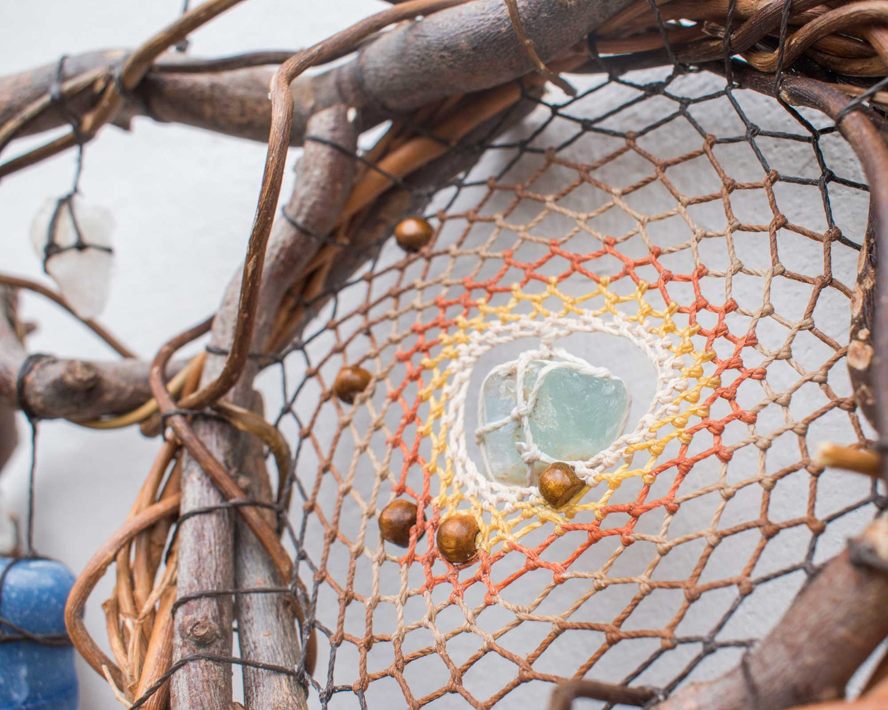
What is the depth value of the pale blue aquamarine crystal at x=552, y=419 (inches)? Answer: About 8 inches
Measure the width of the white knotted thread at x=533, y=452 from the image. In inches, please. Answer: About 2 inches
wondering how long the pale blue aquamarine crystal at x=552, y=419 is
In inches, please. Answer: About 1 inch
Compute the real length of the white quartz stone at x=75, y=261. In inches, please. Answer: About 1 inch
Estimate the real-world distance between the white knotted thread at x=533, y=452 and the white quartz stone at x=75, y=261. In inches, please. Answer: About 5 inches
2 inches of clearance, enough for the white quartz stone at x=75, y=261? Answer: Yes
